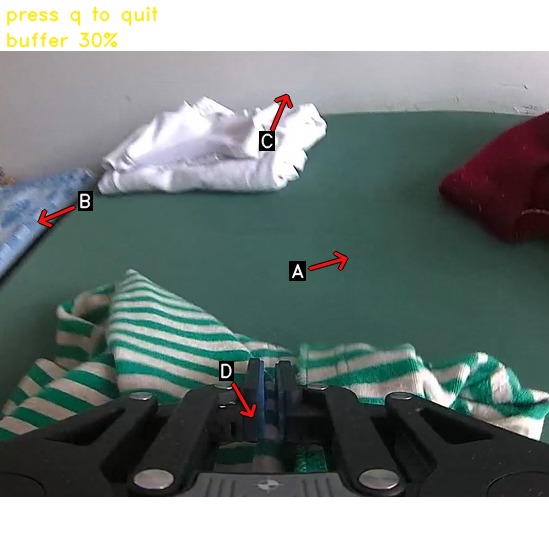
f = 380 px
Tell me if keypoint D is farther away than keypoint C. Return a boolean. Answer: False
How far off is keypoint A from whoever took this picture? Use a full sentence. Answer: Seen from the camera, keypoint A lies at a depth of 10.5 in.
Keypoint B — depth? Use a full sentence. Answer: Measured from the camera, keypoint B is 20.4 in away.
